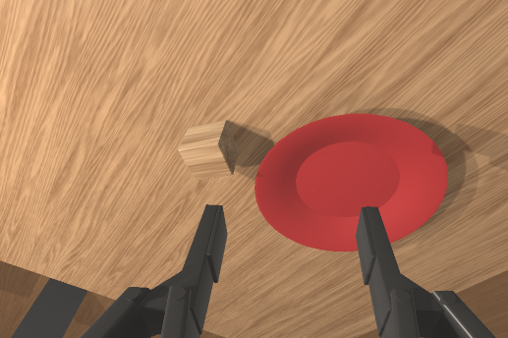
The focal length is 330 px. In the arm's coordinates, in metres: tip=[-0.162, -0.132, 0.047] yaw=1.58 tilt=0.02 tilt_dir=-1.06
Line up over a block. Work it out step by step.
Block: pixel (209, 150)
Where the gripper would land: (297, 83)
Gap right in the image: about -0.067 m
Gap up in the image: about -0.042 m
Image right, in the arm's axes = (cos(yaw), sin(yaw)) = (cos(1.58), sin(1.58)) = (-0.009, 1.000)
Image up, in the arm's axes = (-sin(yaw), cos(yaw)) = (-1.000, -0.009)
Move = gap right * image right + gap up * image up = -0.067 * (-0.009, 1.000) + (-0.042) * (-1.000, -0.009) = (0.043, -0.067) m
New position = tip + move = (-0.162, -0.132) + (0.043, -0.067) = (-0.119, -0.199) m
Distance to move = sqrt(0.043^2 + (-0.067)^2) = 0.080 m
Lined up before the move (within 0.02 m)? 0.080 >= 0.02, so no
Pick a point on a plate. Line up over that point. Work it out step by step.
Plate: pixel (348, 178)
Where the gripper would land: (297, 83)
Gap right in the image: about 0.051 m
Gap up in the image: about -0.094 m
Image right, in the arm's axes = (cos(yaw), sin(yaw)) = (cos(1.58), sin(1.58)) = (-0.009, 1.000)
Image up, in the arm's axes = (-sin(yaw), cos(yaw)) = (-1.000, -0.009)
Move = gap right * image right + gap up * image up = 0.051 * (-0.009, 1.000) + (-0.094) * (-1.000, -0.009) = (0.094, 0.052) m
New position = tip + move = (-0.162, -0.132) + (0.094, 0.052) = (-0.068, -0.080) m
Distance to move = sqrt(0.094^2 + 0.052^2) = 0.107 m
Lined up before the move (within 0.02 m)? 0.107 >= 0.02, so no
